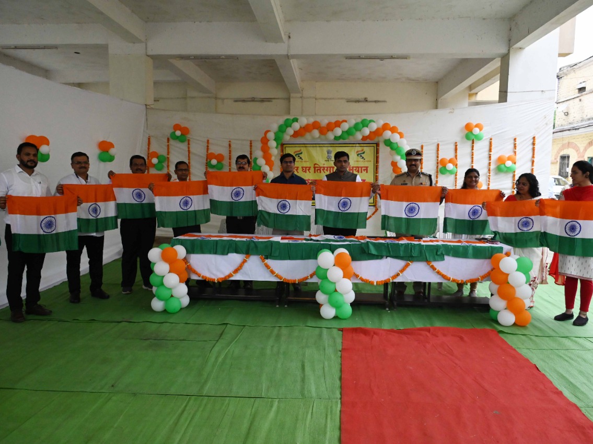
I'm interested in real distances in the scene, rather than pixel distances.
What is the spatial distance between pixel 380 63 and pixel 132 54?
16.3ft

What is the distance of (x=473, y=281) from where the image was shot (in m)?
3.87

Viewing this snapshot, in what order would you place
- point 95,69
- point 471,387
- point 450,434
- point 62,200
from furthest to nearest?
1. point 95,69
2. point 62,200
3. point 471,387
4. point 450,434

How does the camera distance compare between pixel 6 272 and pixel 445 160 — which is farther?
pixel 445 160

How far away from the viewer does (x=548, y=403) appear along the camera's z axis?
2348mm

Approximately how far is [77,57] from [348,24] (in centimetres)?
637

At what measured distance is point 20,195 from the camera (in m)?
3.63

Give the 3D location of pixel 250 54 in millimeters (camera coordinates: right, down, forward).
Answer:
(-788, -2883, 6448)

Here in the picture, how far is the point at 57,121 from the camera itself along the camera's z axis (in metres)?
4.91

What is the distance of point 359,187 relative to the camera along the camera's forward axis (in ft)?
14.2

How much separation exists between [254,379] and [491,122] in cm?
582

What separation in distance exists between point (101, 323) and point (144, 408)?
161cm

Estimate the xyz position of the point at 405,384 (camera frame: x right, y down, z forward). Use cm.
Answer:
(75, 111, 255)

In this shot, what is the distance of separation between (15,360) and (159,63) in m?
6.52

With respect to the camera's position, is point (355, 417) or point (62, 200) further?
point (62, 200)

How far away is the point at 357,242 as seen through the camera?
153 inches

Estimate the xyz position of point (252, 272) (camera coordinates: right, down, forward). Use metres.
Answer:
(-0.46, 0.53, 3.95)

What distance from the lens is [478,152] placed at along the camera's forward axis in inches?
253

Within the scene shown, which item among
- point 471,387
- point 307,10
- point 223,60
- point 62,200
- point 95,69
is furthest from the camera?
point 95,69

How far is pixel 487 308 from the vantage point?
405 cm

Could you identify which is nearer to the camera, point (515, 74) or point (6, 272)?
point (6, 272)

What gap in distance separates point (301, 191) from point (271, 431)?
9.08ft

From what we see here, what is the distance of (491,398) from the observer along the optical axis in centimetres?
240
